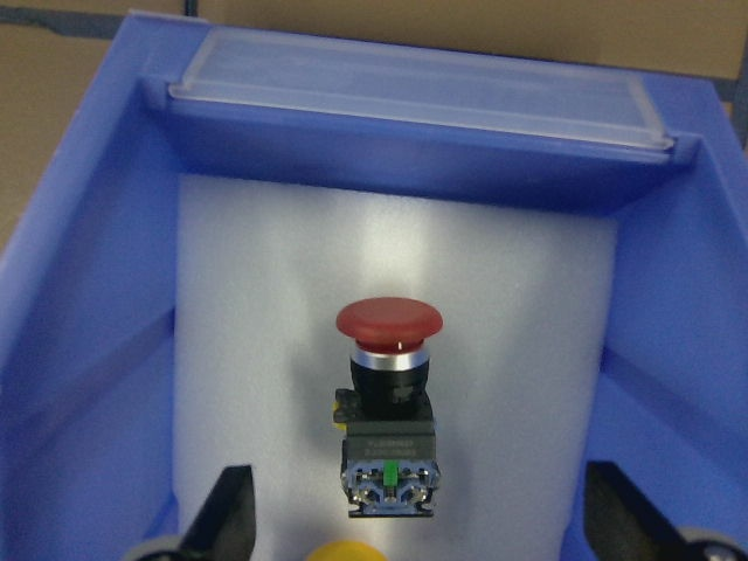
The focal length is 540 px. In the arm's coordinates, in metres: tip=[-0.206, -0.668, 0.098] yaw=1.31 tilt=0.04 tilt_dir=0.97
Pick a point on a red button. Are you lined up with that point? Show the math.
Red button: pixel (390, 326)
Going straight down, the gripper lands at: (407, 438)
Offset right in the image ≈ -0.005 m
Offset up in the image ≈ 0.038 m
Image right, in the arm's axes = (cos(yaw), sin(yaw)) = (cos(1.31), sin(1.31)) = (0.258, 0.966)
Image up, in the arm's axes = (-sin(yaw), cos(yaw)) = (-0.966, 0.258)
Move = offset right * image right + offset up * image up = -0.005 * (0.258, 0.966) + 0.038 * (-0.966, 0.258) = (-0.038, 0.005) m
Target = tip + move = (-0.206, -0.668) + (-0.038, 0.005) = (-0.244, -0.663) m
Distance to move = sqrt((-0.038)^2 + 0.005^2) = 0.038 m
Lined up (within 0.02 m)? 0.038 >= 0.02, so no
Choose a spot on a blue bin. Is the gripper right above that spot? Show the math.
Blue bin: pixel (87, 265)
Going straight down, the gripper lands at: (407, 438)
Offset right in the image ≈ -0.089 m
Offset up in the image ≈ 0.065 m
Image right, in the arm's axes = (cos(yaw), sin(yaw)) = (cos(1.31), sin(1.31)) = (0.258, 0.966)
Image up, in the arm's axes = (-sin(yaw), cos(yaw)) = (-0.966, 0.258)
Move = offset right * image right + offset up * image up = -0.089 * (0.258, 0.966) + 0.065 * (-0.966, 0.258) = (-0.086, -0.069) m
Target = tip + move = (-0.206, -0.668) + (-0.086, -0.069) = (-0.292, -0.737) m
Distance to move = sqrt((-0.086)^2 + (-0.069)^2) = 0.110 m
Lined up (within 0.02 m)? 0.110 >= 0.02, so no
